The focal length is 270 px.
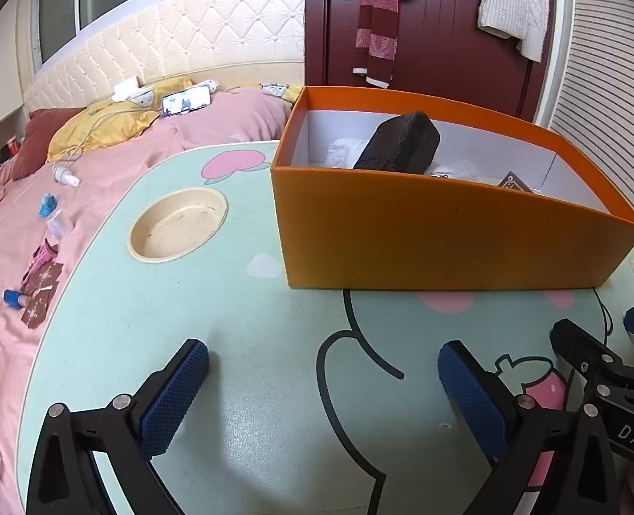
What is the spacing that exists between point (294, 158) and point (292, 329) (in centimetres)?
8.0

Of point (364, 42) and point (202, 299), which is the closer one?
point (202, 299)

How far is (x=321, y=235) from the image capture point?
107 millimetres

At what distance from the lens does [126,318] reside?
0.12 metres

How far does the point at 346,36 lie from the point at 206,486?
931 millimetres

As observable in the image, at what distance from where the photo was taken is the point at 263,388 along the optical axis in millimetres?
100

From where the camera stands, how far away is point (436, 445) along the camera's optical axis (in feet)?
0.27

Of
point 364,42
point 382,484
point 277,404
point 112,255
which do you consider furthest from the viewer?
point 364,42

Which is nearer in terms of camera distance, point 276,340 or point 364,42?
point 276,340

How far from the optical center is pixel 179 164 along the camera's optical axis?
235mm

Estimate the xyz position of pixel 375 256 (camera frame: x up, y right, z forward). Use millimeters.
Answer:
(1, 24, 114)

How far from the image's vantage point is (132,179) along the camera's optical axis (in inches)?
15.28

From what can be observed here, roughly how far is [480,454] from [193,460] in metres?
0.12

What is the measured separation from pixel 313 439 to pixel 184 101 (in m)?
0.87

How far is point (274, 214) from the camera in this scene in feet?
0.58

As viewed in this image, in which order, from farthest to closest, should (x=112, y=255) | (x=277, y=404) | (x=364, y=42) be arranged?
(x=364, y=42), (x=112, y=255), (x=277, y=404)

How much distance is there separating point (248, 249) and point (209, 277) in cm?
2.8

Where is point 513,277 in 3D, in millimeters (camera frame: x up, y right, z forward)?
(-10, 105, 119)

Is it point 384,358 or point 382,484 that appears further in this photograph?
point 384,358

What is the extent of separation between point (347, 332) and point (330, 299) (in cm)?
1.9

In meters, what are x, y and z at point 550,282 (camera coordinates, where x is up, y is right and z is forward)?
(-0.014, 0.143, 0.122)

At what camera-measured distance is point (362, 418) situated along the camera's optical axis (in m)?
0.09

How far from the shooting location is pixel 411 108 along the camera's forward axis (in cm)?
17.2
